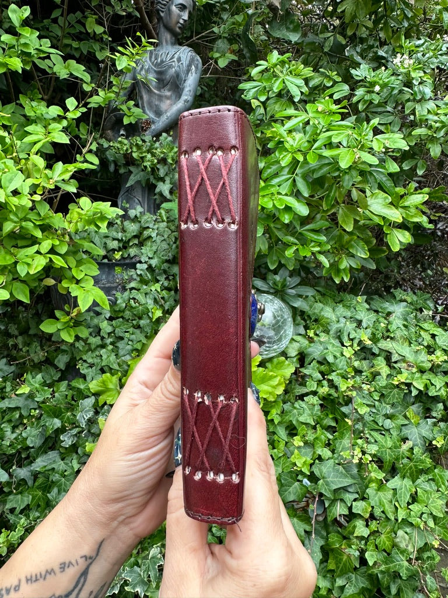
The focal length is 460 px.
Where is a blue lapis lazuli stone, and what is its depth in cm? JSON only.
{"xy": [253, 313], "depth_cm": 28.9}
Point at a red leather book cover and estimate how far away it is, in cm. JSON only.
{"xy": [214, 306], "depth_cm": 22.2}
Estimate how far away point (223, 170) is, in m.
0.22
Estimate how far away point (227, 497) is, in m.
0.22
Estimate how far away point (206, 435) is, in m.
0.23
